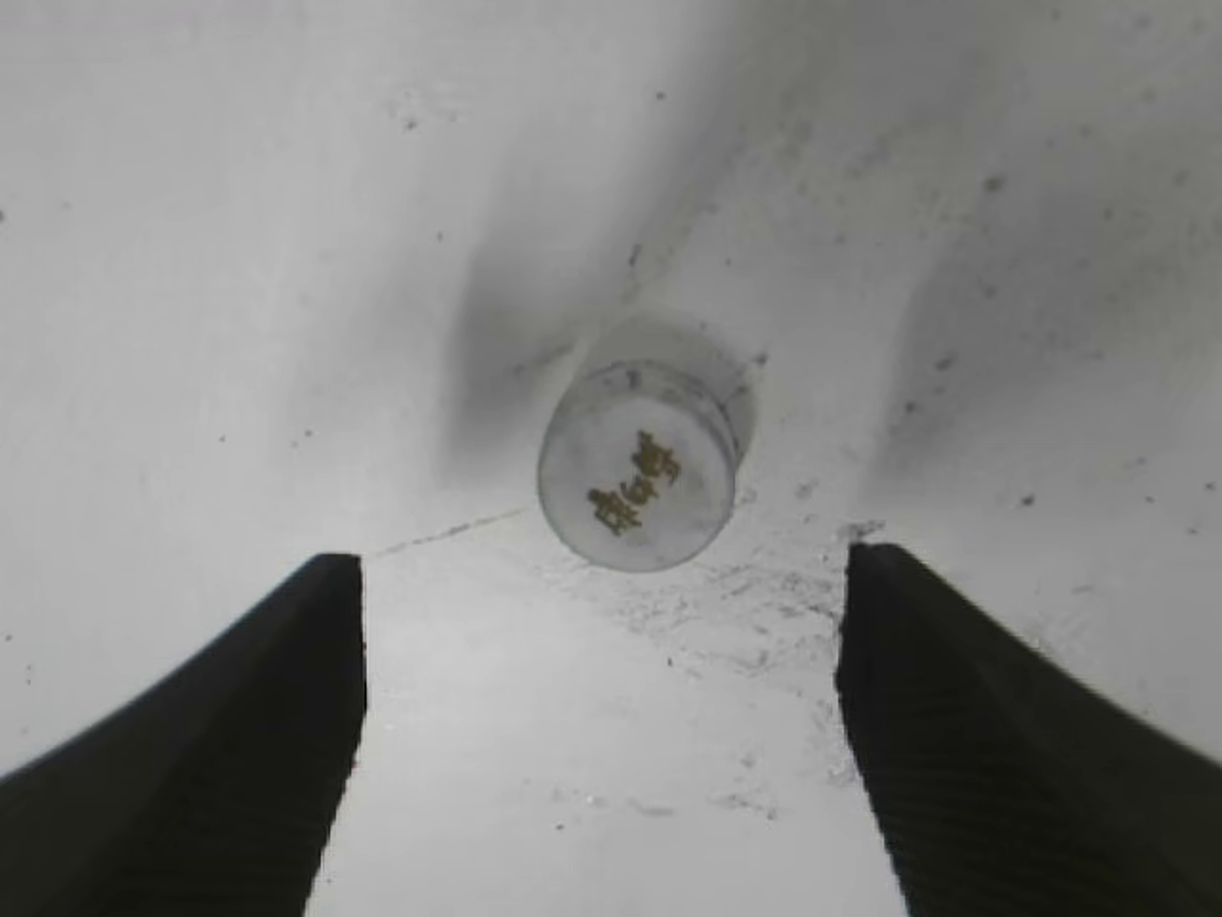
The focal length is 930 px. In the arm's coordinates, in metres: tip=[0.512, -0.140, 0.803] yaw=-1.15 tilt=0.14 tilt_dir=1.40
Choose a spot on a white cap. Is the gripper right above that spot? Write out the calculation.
White cap: at (640, 467)
Going straight down, the gripper lands at: (621, 539)
Offset right in the image ≈ 0.003 m
Offset up in the image ≈ 0.012 m
Image right, in the arm's axes = (cos(yaw), sin(yaw)) = (cos(-1.15), sin(-1.15)) = (0.408, -0.913)
Image up, in the arm's axes = (-sin(yaw), cos(yaw)) = (0.913, 0.408)
Move = offset right * image right + offset up * image up = 0.003 * (0.408, -0.913) + 0.012 * (0.913, 0.408) = (0.012, 0.002) m
Target = tip + move = (0.512, -0.140) + (0.012, 0.002) = (0.524, -0.138) m
Length of the move = sqrt(0.012^2 + 0.002^2) = 0.012 m
Lined up (within 0.02 m)? 0.012 < 0.02, so yes
